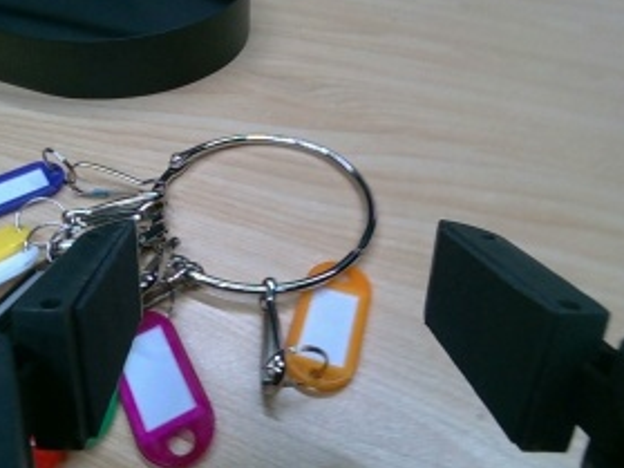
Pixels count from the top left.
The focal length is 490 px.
> Tell me how wide the orange tag located at <329, 321> is. A rough figure will do.
I'd put it at 2 cm.
> distance camera the orange tag located at <329, 321>
A rough figure will do.
The depth is 15 cm.
